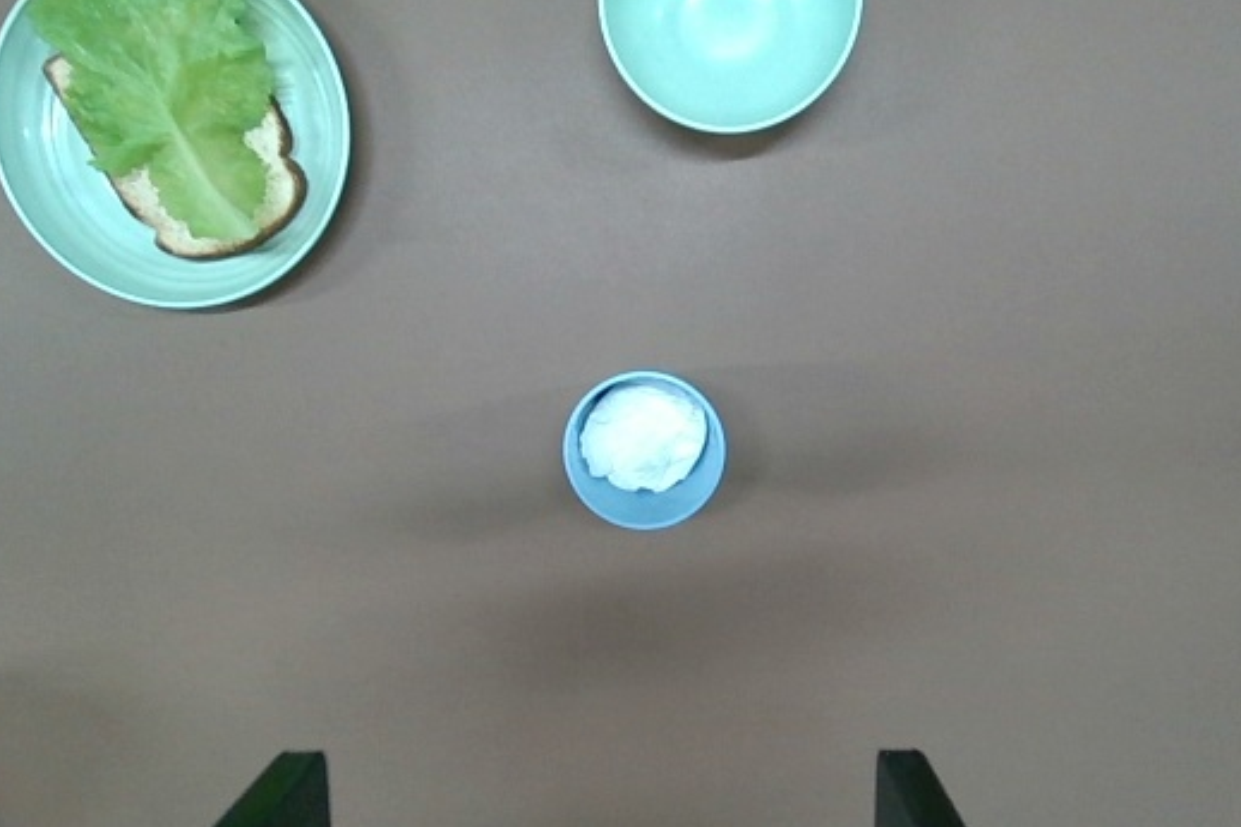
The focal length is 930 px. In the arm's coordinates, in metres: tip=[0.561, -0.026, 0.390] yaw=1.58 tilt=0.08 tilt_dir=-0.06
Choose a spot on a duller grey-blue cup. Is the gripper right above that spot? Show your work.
Duller grey-blue cup: pixel (643, 449)
Spot straight below the gripper: (650, 417)
Offset right in the image ≈ -0.004 m
Offset up in the image ≈ -0.018 m
Image right, in the arm's axes = (cos(yaw), sin(yaw)) = (cos(1.58), sin(1.58)) = (-0.009, 1.000)
Image up, in the arm's axes = (-sin(yaw), cos(yaw)) = (-1.000, -0.009)
Move = offset right * image right + offset up * image up = -0.004 * (-0.009, 1.000) + (-0.018) * (-1.000, -0.009) = (0.018, -0.004) m
Target = tip + move = (0.561, -0.026) + (0.018, -0.004) = (0.579, -0.030) m
Distance to move = sqrt(0.018^2 + (-0.004)^2) = 0.018 m
Lined up (within 0.02 m)? 0.018 < 0.02, so yes
